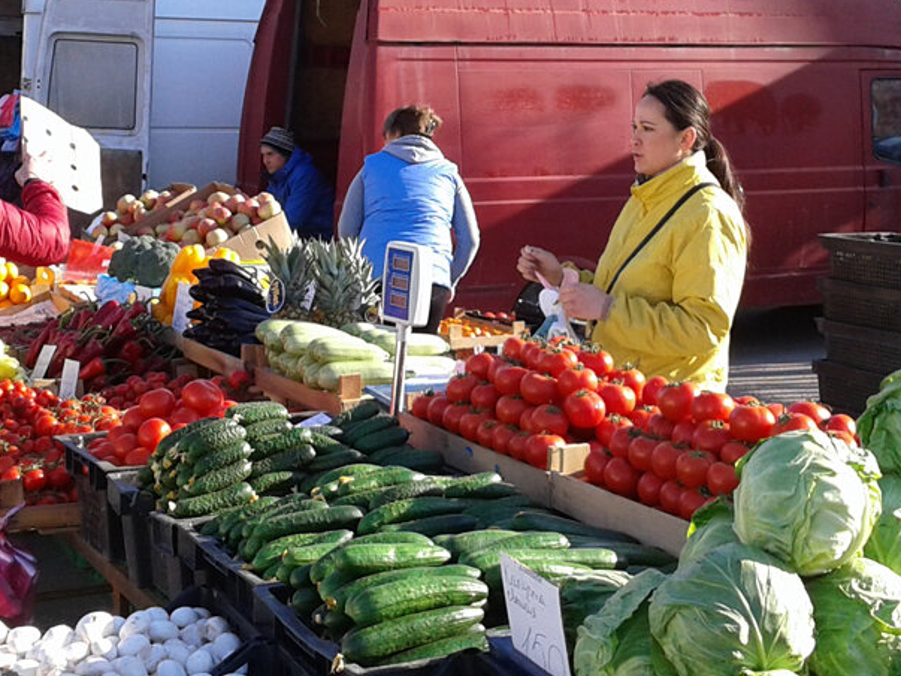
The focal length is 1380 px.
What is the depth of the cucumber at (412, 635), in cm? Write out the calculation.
Opposite edges: (342, 654), (484, 614)
Physical size ≈ 31.5 cm
Size in the image = √((484 - 342)² + (654 - 614)²) = 148 px
Distance from the camera = focal length · physical size / size in the image = 1380 · 31.5 / 148 = 293.7 cm
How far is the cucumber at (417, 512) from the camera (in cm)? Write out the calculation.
Opposite edges: (356, 529), (466, 503)
Physical size ≈ 30.4 cm
Size in the image = √((466 - 356)² + (529 - 503)²) = 113 px
Distance from the camera = focal length · physical size / size in the image = 1380 · 30.4 / 113 = 371.3 cm
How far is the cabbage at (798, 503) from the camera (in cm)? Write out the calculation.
Opposite edges: (733, 503), (880, 503)
Physical size ≈ 25.4 cm
Size in the image = 880 - 733 = 147 px
Distance from the camera = focal length · physical size / size in the image = 1380 · 25.4 / 147 = 238.4 cm
